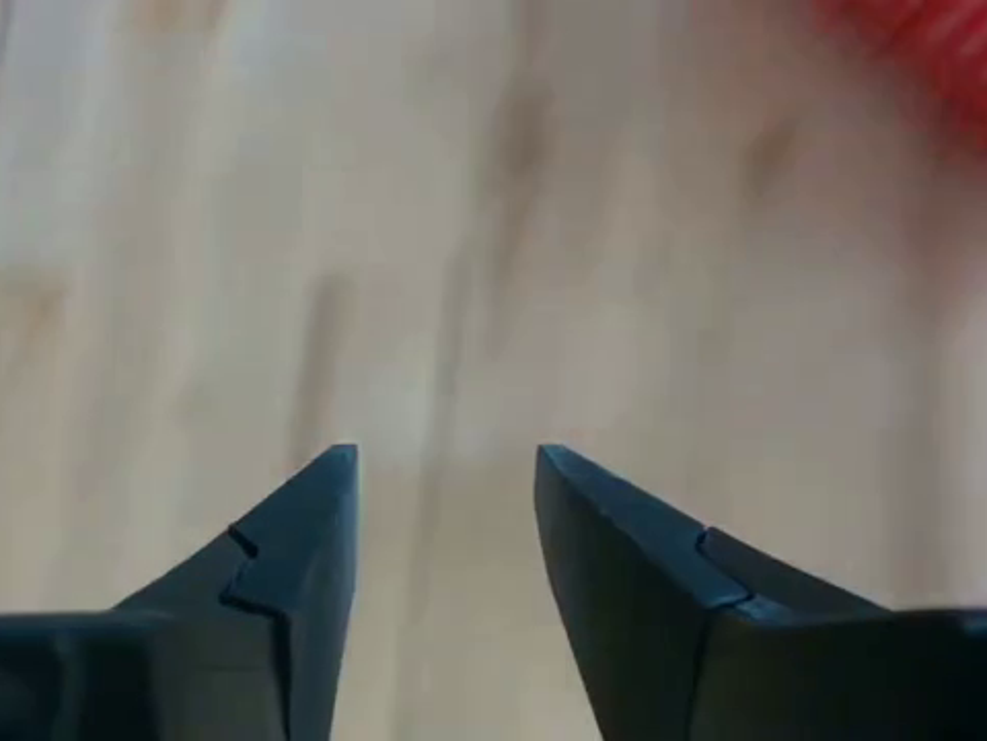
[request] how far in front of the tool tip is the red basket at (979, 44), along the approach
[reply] 5.3 centimetres
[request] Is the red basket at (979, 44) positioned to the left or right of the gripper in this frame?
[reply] right
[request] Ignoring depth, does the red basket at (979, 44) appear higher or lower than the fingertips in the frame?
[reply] higher
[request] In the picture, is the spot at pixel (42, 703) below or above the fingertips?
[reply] below
